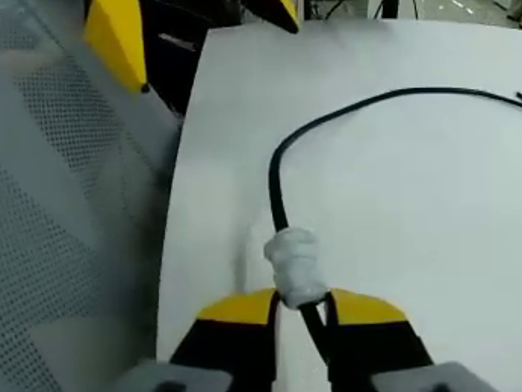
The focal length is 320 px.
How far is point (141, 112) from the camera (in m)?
0.28
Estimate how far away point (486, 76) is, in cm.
41.2
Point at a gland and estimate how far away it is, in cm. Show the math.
Pixel: (295, 264)
Edges: (274, 273), (319, 260)
Size in pixels = √((319 - 274)² + (273 - 260)²) = 47 px
Real size ≈ 1.9 cm
Depth = focal length · real size / size in pixels = 320 · 1.9 / 47 = 12.9 cm
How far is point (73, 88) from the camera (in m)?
0.20
